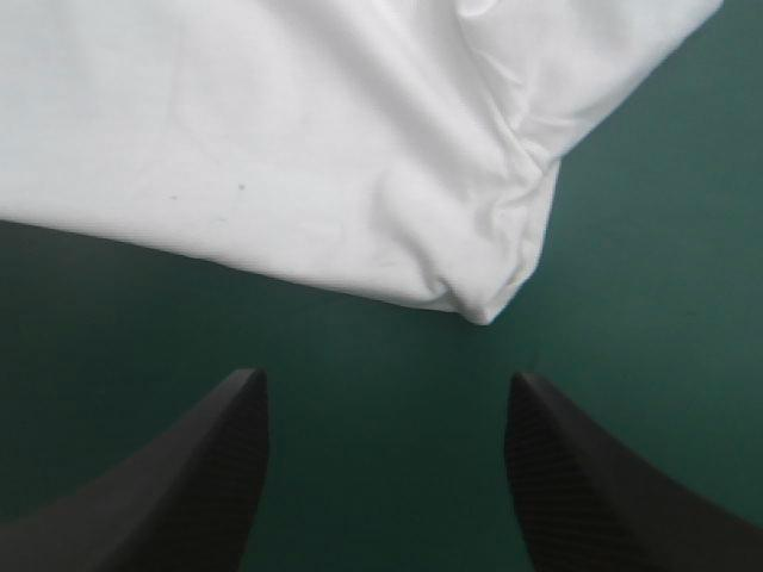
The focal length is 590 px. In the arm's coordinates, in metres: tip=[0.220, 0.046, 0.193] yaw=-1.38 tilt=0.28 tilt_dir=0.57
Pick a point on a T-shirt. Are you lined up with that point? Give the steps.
T-shirt: pixel (366, 148)
Going straight down, the gripper lands at: (413, 309)
Offset right in the picture ≈ -0.021 m
Offset up in the picture ≈ 0.064 m
Picture right, in the arm's axes = (cos(yaw), sin(yaw)) = (cos(-1.38), sin(-1.38)) = (0.190, -0.982)
Picture up, in the arm's axes = (-sin(yaw), cos(yaw)) = (0.982, 0.190)
Move = offset right × picture right + offset up × picture up = -0.021 × (0.190, -0.982) + 0.064 × (0.982, 0.190) = (0.059, 0.033) m
Goal = tip + move = (0.220, 0.046) + (0.059, 0.033) = (0.279, 0.079) m
Length of the move = √(0.059² + 0.033²) = 0.068 m
Lined up (within 0.02 m)? 0.068 ≥ 0.02, so no
